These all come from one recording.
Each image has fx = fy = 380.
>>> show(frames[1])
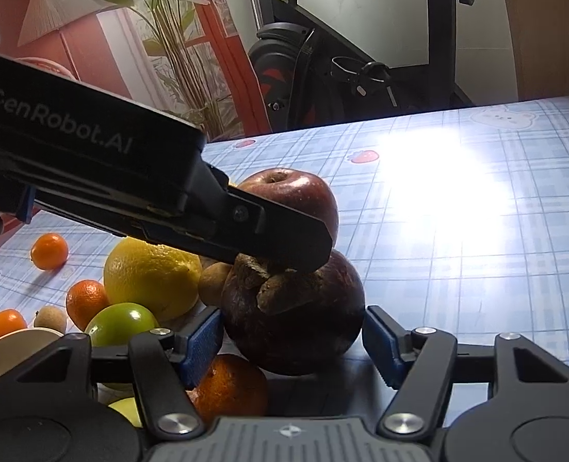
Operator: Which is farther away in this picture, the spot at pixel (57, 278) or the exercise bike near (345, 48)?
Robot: The exercise bike near (345, 48)
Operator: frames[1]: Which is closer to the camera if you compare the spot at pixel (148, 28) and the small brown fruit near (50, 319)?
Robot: The small brown fruit near (50, 319)
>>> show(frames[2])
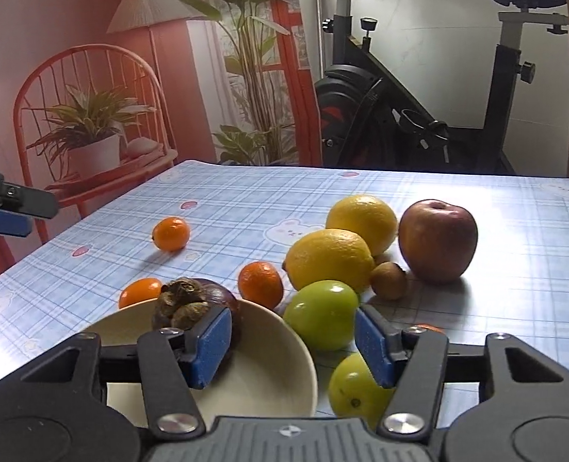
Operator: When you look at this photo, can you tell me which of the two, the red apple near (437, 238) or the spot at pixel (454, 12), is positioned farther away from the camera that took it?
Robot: The spot at pixel (454, 12)
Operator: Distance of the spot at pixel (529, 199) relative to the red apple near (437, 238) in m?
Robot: Around 0.198 m
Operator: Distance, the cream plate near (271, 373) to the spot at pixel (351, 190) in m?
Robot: Around 0.299 m
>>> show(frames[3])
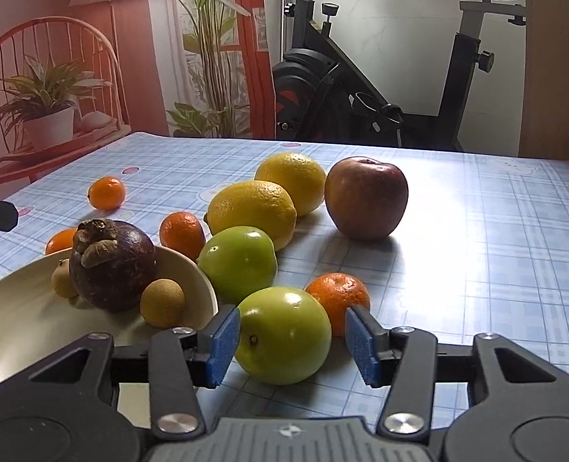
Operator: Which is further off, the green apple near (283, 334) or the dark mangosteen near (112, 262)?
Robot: The dark mangosteen
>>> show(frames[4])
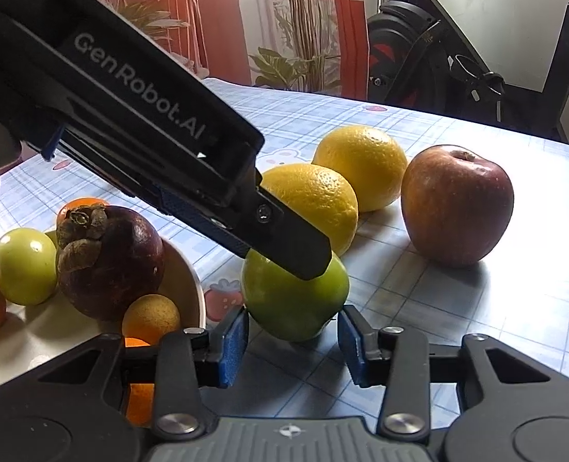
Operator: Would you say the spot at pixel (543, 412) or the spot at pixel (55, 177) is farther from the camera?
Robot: The spot at pixel (55, 177)
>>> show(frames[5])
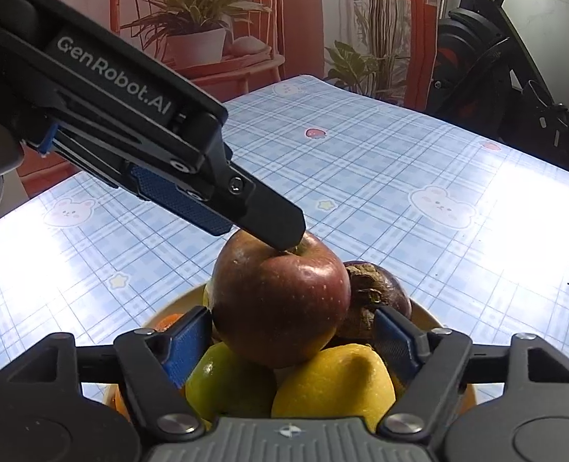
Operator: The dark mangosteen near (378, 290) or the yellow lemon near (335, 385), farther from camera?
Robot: The dark mangosteen
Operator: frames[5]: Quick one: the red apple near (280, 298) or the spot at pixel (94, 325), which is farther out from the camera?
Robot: The spot at pixel (94, 325)
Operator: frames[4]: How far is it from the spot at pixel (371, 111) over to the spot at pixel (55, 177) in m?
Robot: Around 0.363 m
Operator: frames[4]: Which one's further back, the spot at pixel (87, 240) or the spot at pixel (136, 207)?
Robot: The spot at pixel (136, 207)
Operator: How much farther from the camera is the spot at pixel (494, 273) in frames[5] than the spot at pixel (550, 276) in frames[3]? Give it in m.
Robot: 0.047 m
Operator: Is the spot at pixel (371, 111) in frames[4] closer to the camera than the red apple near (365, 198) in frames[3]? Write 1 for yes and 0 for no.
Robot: 0
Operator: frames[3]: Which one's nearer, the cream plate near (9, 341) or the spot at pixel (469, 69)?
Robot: The cream plate near (9, 341)
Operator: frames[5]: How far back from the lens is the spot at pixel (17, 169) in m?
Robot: Around 0.781 m
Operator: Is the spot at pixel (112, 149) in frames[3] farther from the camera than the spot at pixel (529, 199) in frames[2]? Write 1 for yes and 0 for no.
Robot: 1
